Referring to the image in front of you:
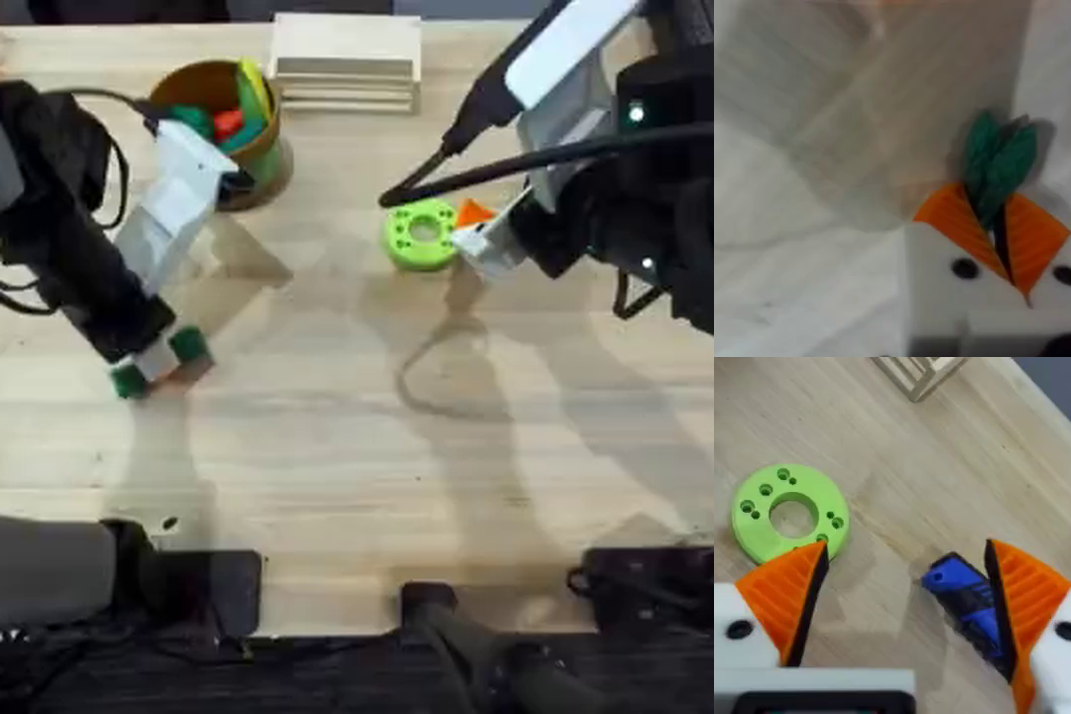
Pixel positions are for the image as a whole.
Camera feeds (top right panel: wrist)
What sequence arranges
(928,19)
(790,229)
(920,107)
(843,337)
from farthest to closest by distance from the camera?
(843,337)
(790,229)
(920,107)
(928,19)

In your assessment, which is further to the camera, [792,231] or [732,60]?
[792,231]

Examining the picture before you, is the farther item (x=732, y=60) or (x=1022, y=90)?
(x=1022, y=90)

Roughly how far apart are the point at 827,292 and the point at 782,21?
0.174 m

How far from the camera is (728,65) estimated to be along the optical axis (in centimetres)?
14.4

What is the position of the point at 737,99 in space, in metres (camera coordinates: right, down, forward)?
(-0.066, -0.033, 0.153)

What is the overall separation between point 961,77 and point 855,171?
68 mm

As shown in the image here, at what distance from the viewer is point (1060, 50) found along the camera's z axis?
15.8cm

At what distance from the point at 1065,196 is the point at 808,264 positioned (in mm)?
161

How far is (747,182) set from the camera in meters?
0.180

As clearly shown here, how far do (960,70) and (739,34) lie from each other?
91 mm

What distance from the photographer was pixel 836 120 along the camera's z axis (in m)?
0.165

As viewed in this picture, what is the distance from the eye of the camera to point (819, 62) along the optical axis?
5.83 inches

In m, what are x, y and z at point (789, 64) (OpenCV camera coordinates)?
(-0.042, -0.046, 0.147)

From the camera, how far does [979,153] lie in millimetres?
182

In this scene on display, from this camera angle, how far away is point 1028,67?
0.528 feet

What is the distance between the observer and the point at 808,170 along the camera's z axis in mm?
180
